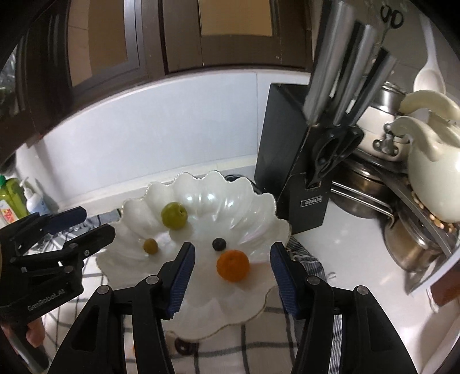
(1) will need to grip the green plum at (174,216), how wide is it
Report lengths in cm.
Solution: 4.8 centimetres
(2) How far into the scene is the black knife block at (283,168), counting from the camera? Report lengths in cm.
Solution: 23.5 centimetres
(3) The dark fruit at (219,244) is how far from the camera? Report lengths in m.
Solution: 0.270 metres
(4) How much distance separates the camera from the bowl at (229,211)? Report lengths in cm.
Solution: 31.6 centimetres
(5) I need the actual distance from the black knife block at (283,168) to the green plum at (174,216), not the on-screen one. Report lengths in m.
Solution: 0.192 metres
